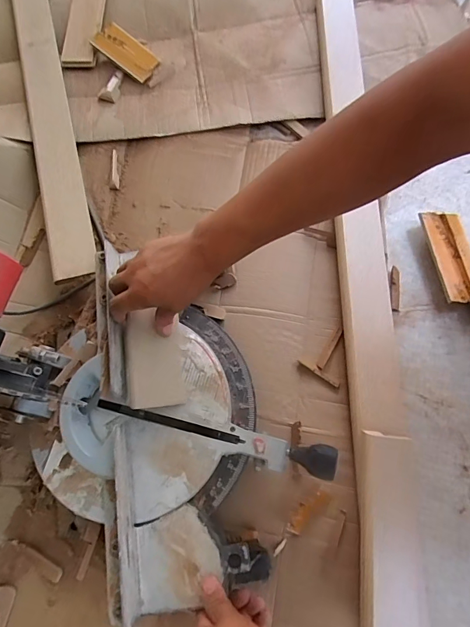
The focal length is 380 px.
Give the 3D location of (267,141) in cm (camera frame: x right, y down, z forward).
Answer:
(5.7, -29.7, 66.8)

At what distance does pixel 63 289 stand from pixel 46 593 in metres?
0.41

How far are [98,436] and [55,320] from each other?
0.22 meters

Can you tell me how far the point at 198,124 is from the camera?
669mm

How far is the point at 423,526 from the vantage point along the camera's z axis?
0.48 meters

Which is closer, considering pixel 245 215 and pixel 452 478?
pixel 245 215

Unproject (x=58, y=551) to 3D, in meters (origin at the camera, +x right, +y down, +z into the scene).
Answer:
(-0.232, 0.312, 0.496)

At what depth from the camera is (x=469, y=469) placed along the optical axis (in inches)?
19.67

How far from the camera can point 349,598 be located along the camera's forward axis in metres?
0.46

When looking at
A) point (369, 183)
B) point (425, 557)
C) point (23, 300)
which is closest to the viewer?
point (369, 183)

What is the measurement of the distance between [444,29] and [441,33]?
10 mm

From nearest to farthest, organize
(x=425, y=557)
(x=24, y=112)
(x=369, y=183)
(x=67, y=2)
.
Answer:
1. (x=369, y=183)
2. (x=425, y=557)
3. (x=24, y=112)
4. (x=67, y=2)

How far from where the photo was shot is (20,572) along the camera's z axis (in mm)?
486

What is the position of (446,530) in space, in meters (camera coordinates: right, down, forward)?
(0.267, 0.274, 0.480)

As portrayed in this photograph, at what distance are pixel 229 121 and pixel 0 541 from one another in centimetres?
71.9

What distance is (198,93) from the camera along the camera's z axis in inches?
27.33

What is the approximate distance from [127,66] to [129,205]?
10.20 inches

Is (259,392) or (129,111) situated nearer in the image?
(259,392)

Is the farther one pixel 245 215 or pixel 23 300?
pixel 23 300

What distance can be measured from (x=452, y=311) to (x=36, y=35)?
2.746ft

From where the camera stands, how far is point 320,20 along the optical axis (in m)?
0.70

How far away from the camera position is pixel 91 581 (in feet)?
1.56

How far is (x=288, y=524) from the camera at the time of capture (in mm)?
481
